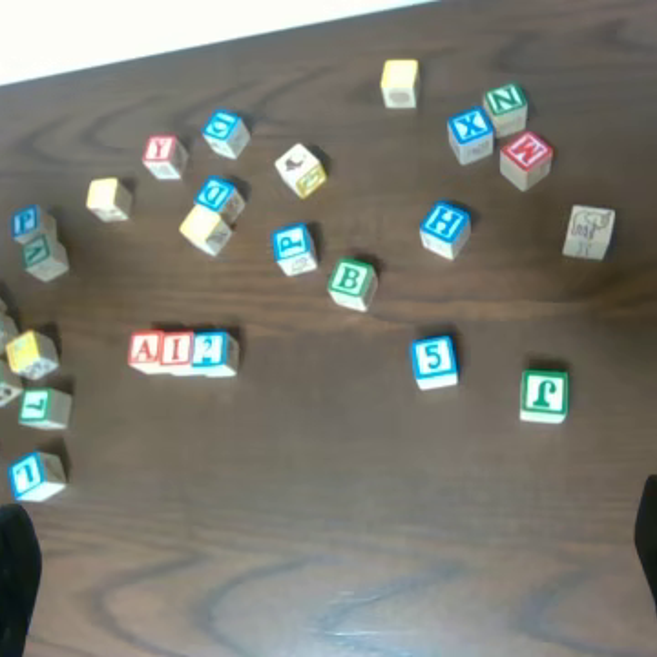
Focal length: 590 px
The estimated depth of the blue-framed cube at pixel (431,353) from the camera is 0.441 m.
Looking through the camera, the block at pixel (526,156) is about 0.474 m away.
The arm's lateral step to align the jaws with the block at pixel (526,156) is 0.163 m right.
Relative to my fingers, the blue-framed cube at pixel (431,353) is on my right.
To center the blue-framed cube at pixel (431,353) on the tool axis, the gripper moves 0.081 m right and 0.130 m down.
